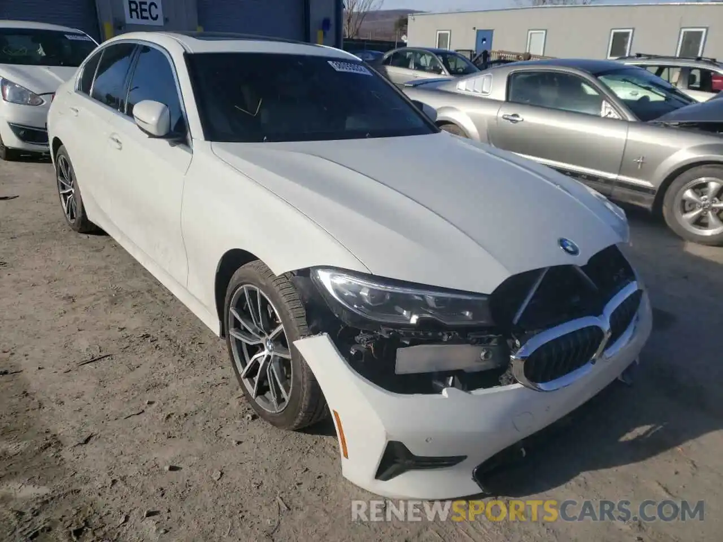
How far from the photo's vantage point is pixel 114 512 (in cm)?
219

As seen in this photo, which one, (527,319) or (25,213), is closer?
(527,319)

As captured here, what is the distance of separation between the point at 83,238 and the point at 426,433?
3.93 m

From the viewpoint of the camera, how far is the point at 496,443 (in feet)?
6.90

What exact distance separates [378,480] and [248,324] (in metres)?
0.95

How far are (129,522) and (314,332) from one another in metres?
0.98

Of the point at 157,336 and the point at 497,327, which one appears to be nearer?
the point at 497,327

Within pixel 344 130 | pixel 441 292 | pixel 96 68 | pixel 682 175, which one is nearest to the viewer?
pixel 441 292

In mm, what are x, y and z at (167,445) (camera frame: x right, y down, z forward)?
(-847, 763, 2555)

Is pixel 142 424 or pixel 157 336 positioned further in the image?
pixel 157 336

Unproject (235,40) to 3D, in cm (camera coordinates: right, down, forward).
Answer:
(-77, -141, 359)

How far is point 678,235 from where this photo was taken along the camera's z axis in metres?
5.55

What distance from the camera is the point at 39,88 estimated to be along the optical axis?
7250 millimetres

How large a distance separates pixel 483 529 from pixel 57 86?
7.57m

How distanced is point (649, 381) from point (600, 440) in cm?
69

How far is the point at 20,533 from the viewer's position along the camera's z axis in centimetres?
209

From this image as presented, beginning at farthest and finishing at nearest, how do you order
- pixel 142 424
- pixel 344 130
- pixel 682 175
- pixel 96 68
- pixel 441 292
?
1. pixel 682 175
2. pixel 96 68
3. pixel 344 130
4. pixel 142 424
5. pixel 441 292

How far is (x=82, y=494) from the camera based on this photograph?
2273 millimetres

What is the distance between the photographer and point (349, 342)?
82.9 inches

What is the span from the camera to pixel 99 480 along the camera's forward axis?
7.70 feet

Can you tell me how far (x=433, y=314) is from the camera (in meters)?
2.08

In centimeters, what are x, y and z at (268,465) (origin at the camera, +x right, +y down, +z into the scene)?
(-39, 82, 247)

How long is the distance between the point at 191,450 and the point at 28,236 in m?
3.34
